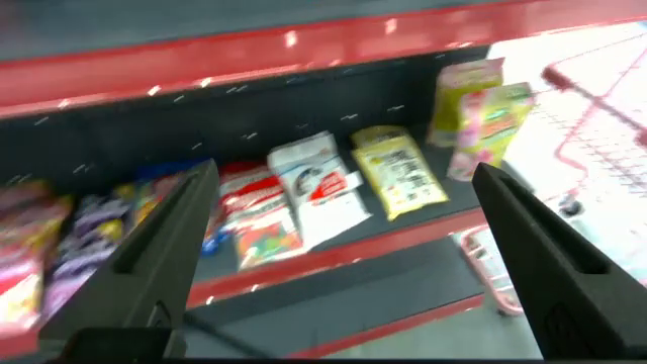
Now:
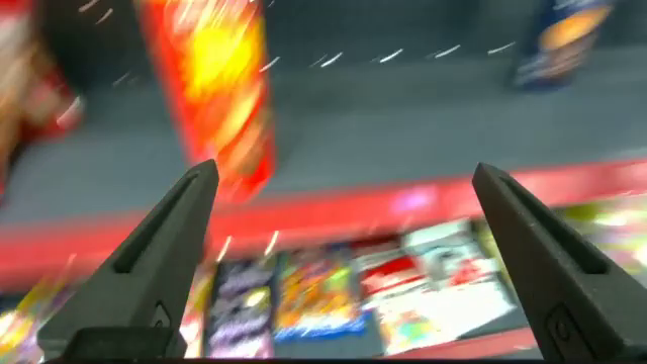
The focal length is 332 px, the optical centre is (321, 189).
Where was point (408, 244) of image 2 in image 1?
[273, 164]
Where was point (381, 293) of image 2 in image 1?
[239, 212]
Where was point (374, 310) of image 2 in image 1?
[232, 230]
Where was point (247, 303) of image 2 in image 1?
[100, 235]
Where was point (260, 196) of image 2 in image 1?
out of view
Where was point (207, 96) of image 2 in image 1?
out of view
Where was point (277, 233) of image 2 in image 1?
out of view
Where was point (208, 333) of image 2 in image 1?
[55, 266]
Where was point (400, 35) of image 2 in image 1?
out of view
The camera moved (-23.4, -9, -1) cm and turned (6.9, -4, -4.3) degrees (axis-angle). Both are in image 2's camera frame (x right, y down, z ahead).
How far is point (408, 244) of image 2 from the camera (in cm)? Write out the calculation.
Match in image 1: (273, 164)
Lens distortion: small
Without the rotation = (273, 164) rotated by (-6.9, 4, 4.3) degrees = (297, 201)
Parallax in x = 297 - 408 = -111 px
Pixels from centre = 297 - 321 = -24 px
Depth = (focal length * move right - pixels from centre * move ahead) / parallax = (332 * (-23.4) - (-24) * (-1)) / (-111) = (-7768.8 - 24) / (-111) = -7792.8 / (-111) = 70.2 cm
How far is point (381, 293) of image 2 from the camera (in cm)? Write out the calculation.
Match in image 1: (239, 212)
Lens distortion: small
Without the rotation = (239, 212) rotated by (-6.9, 4, 4.3) degrees = (259, 247)
Parallax in x = 259 - 381 = -122 px
Pixels from centre = 259 - 321 = -62 px
Depth = (focal length * move right - pixels from centre * move ahead) / parallax = (332 * (-23.4) - (-62) * (-1)) / (-122) = (-7768.8 - 62) / (-122) = -7830.8 / (-122) = 64.2 cm
